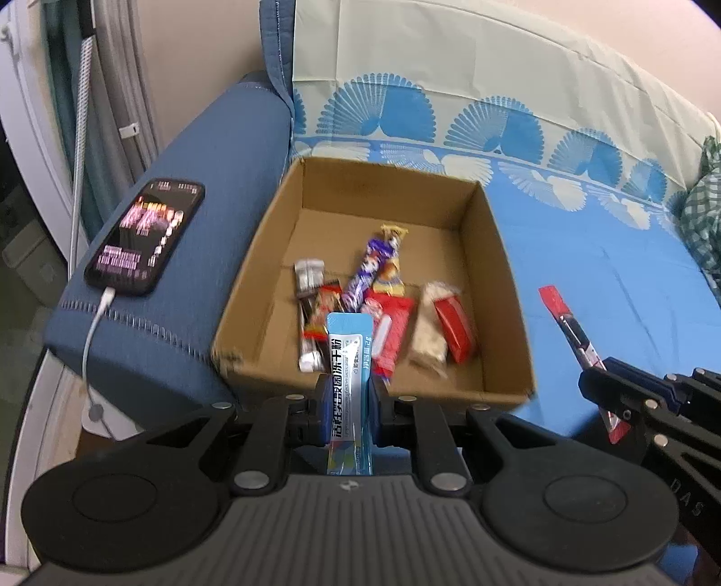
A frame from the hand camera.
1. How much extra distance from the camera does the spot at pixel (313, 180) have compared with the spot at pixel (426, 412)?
~40.6 cm
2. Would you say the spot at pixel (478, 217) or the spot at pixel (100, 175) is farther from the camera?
the spot at pixel (100, 175)
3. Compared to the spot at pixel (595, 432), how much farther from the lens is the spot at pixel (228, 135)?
~11.0 cm
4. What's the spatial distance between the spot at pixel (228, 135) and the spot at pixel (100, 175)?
~47.0 cm
